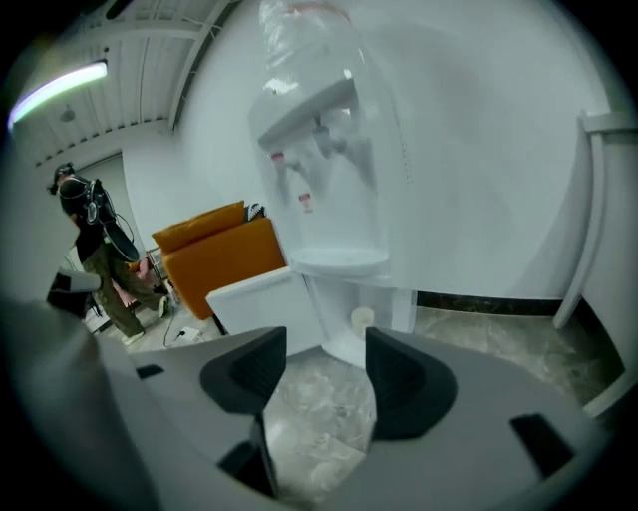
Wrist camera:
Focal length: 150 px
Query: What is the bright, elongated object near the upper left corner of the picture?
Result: A ceiling light
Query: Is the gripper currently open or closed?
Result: The gripper is open, with a clear gap between its two black fingertips.
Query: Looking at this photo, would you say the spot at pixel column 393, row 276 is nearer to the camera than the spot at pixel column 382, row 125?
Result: No.
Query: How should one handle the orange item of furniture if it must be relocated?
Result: It should be lifted from a firm part of its frame rather than dragged across the floor.
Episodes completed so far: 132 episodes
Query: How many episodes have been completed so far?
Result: 132 episodes
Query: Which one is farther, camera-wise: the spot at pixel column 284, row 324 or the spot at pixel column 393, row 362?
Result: spot at pixel column 284, row 324
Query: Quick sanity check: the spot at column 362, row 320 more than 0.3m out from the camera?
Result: Yes.
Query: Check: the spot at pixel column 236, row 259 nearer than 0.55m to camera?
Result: No.
